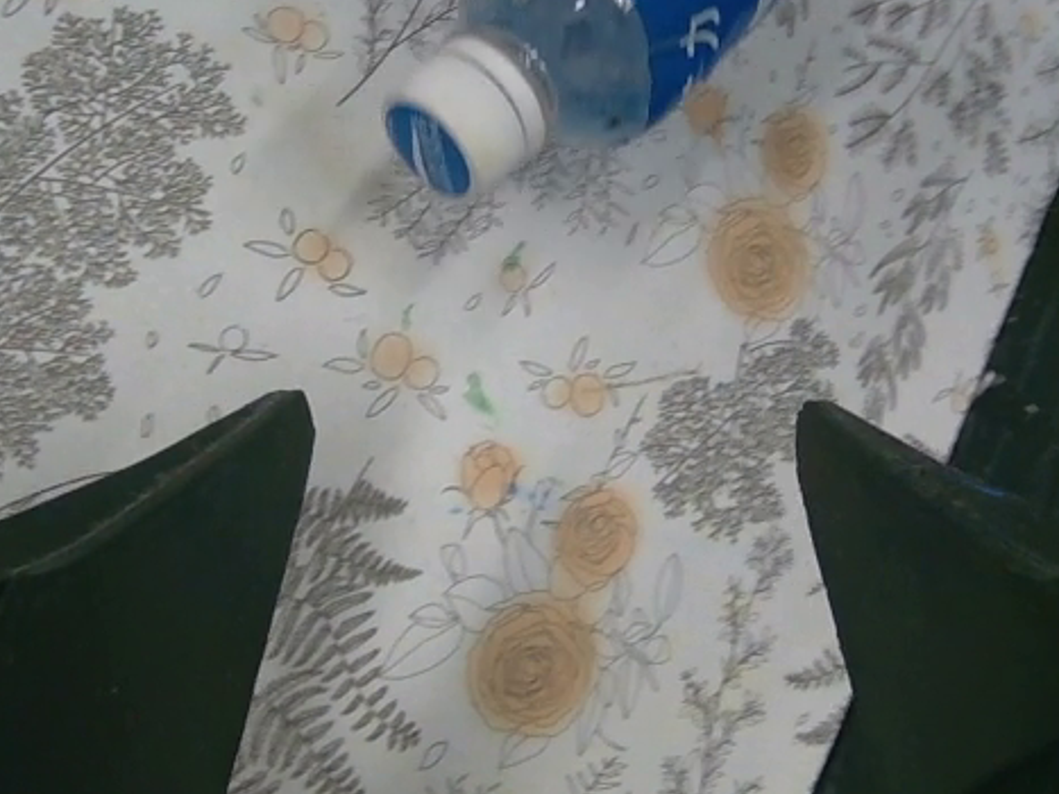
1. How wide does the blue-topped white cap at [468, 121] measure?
3.3 cm.
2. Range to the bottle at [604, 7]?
18.8 cm.
